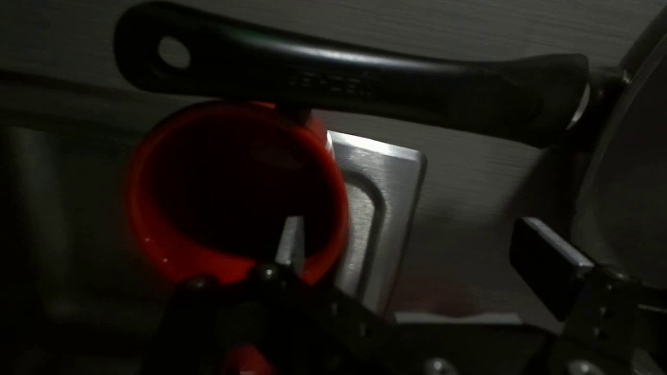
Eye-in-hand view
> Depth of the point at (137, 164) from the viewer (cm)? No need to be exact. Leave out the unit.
15
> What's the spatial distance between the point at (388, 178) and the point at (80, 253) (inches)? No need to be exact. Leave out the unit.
15
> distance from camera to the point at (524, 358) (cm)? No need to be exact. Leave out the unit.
8
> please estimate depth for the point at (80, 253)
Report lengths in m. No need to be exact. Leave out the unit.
0.44
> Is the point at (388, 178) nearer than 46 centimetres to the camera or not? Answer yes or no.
Yes
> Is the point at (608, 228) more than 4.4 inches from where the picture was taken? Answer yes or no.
Yes
